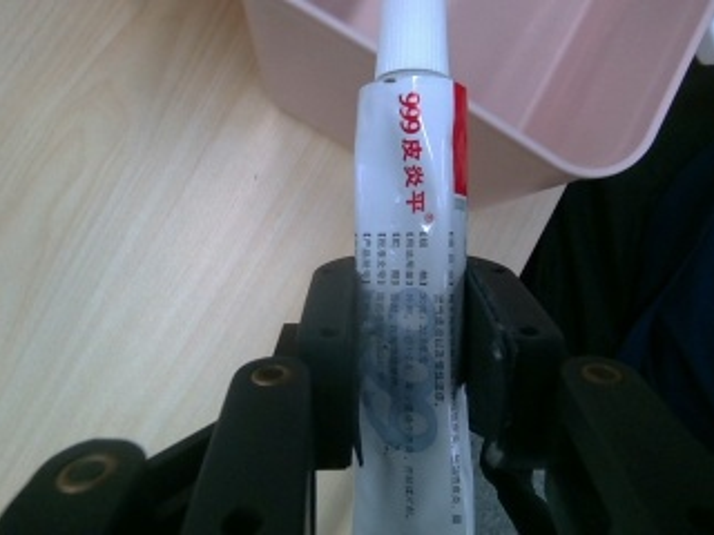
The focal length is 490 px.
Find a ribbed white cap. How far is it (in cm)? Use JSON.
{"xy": [413, 39], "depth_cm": 9.6}
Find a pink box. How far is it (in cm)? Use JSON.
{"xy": [570, 65], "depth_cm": 28.4}
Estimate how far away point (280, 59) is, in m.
0.194
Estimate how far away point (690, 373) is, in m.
0.345
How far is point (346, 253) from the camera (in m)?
0.276
